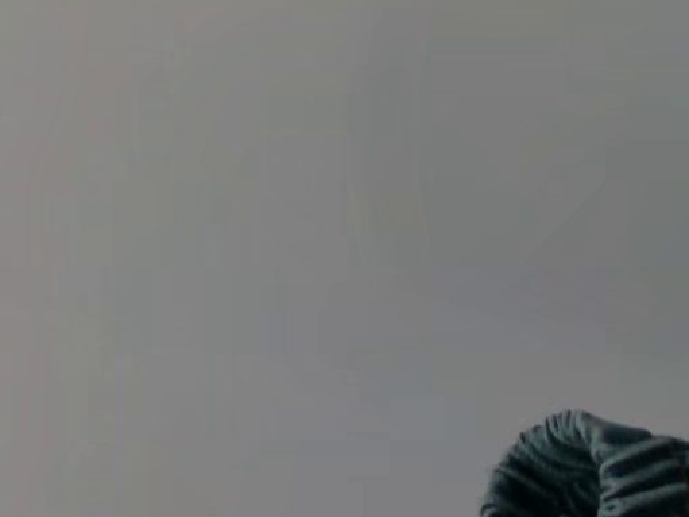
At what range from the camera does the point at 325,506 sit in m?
0.51

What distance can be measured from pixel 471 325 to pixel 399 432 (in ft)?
0.30

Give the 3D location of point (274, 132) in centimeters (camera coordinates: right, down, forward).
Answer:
(-3.2, -5.8, 37.6)

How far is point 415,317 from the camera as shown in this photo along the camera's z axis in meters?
0.41

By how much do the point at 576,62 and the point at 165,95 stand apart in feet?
0.60

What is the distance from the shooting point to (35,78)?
38.3 cm

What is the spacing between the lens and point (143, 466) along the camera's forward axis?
1.710 ft

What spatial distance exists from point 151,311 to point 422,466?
180 millimetres

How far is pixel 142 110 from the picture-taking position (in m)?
0.38

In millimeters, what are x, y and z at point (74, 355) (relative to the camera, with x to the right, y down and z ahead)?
(-155, 56, 476)

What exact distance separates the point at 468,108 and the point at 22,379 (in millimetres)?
314

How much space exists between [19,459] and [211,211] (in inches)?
9.73

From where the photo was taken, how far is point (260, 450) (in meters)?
0.50

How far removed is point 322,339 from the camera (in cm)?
43.6

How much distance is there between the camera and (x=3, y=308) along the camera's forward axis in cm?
46.5

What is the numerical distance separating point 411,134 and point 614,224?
0.323 feet

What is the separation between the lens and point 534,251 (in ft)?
1.24

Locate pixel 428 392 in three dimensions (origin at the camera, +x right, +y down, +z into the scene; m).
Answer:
(0.046, 0.073, 0.447)
